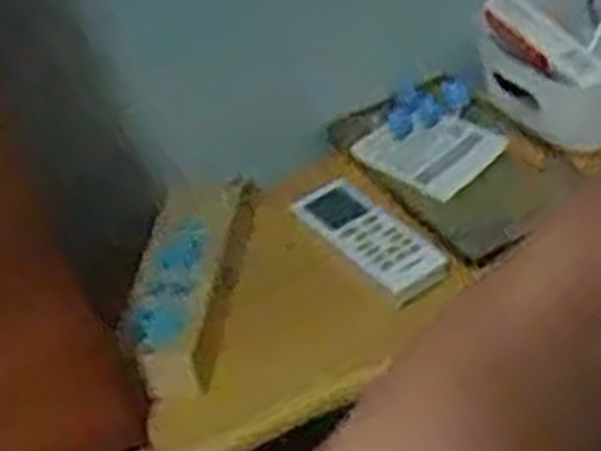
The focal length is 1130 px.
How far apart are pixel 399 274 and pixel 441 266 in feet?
0.092

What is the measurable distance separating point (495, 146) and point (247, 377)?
273 mm

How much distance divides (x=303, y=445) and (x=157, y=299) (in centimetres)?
12.7

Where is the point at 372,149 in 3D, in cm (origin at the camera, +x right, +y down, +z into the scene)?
(5.4, -5.7, 85.4)

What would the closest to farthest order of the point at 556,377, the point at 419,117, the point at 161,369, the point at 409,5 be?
the point at 556,377 < the point at 161,369 < the point at 409,5 < the point at 419,117

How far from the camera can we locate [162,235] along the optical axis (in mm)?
730

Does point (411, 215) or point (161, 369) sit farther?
point (411, 215)

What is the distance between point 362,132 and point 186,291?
0.220 m

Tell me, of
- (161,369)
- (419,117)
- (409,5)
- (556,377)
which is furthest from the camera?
(419,117)

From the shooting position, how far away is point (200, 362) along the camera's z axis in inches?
26.77

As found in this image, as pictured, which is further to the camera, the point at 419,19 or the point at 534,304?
the point at 419,19

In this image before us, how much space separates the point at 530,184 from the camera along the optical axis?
0.789 m

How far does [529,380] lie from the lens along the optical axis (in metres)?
0.361

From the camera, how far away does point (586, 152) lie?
79.3 cm

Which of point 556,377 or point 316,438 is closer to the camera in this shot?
point 556,377

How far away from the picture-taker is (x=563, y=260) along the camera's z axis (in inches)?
14.26

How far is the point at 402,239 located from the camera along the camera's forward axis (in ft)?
2.448

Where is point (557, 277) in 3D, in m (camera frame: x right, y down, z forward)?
(0.083, 0.017, 0.362)

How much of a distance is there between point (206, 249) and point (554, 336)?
401 mm

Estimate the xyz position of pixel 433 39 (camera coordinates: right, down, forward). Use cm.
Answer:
(9.9, -13.8, 83.8)

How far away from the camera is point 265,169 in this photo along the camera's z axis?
0.798 m

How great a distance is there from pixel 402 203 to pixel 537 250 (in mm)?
423

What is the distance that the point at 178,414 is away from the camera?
66.0 centimetres
